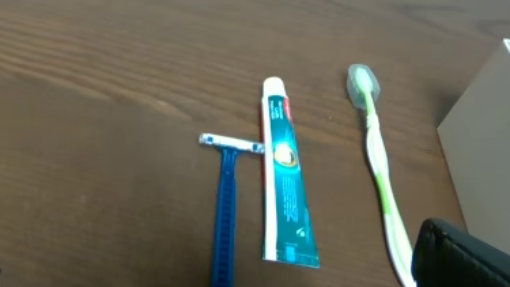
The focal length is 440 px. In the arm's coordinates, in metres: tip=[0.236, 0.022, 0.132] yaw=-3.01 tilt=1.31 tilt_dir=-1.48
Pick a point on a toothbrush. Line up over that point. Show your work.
Toothbrush: at (362, 85)
Going straight down, the gripper lands: below the image
Error right in the image ~ 0.157 m
Error up in the image ~ 0.222 m
Image right, in the arm's axes = (cos(yaw), sin(yaw)) = (cos(-3.01), sin(-3.01)) = (-0.991, -0.131)
Image up, in the arm's axes = (-sin(yaw), cos(yaw)) = (0.131, -0.991)
Move = error right * image right + error up * image up = 0.157 * (-0.991, -0.131) + 0.222 * (0.131, -0.991) = (-0.127, -0.241) m
Goal = tip + move = (0.236, 0.022) + (-0.127, -0.241) = (0.109, -0.219) m
Length of the move = sqrt((-0.127)**2 + (-0.241)**2) = 0.272 m
Lined up to begin with (within 0.02 m)? 0.272 >= 0.02, so no
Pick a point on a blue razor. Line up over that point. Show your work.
Blue razor: at (233, 146)
Going straight down, the gripper lands: below the image
Error right in the image ~ 0.048 m
Error up in the image ~ 0.152 m
Image right, in the arm's axes = (cos(yaw), sin(yaw)) = (cos(-3.01), sin(-3.01)) = (-0.991, -0.131)
Image up, in the arm's axes = (-sin(yaw), cos(yaw)) = (0.131, -0.991)
Move = error right * image right + error up * image up = 0.048 * (-0.991, -0.131) + 0.152 * (0.131, -0.991) = (-0.028, -0.157) m
Goal = tip + move = (0.236, 0.022) + (-0.028, -0.157) = (0.208, -0.135) m
Length of the move = sqrt((-0.028)**2 + (-0.157)**2) = 0.159 m
Lined up to begin with (within 0.02 m)? 0.159 >= 0.02, so no
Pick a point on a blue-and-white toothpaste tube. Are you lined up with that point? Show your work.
Blue-and-white toothpaste tube: at (290, 240)
Going straight down, the gripper lands: below the image
Error right in the image ~ 0.079 m
Error up in the image ~ 0.086 m
Image right, in the arm's axes = (cos(yaw), sin(yaw)) = (cos(-3.01), sin(-3.01)) = (-0.991, -0.131)
Image up, in the arm's axes = (-sin(yaw), cos(yaw)) = (0.131, -0.991)
Move = error right * image right + error up * image up = 0.079 * (-0.991, -0.131) + 0.086 * (0.131, -0.991) = (-0.067, -0.096) m
Goal = tip + move = (0.236, 0.022) + (-0.067, -0.096) = (0.169, -0.074) m
Length of the move = sqrt((-0.067)**2 + (-0.096)**2) = 0.117 m
Lined up (within 0.02 m)? 0.117 >= 0.02, so no
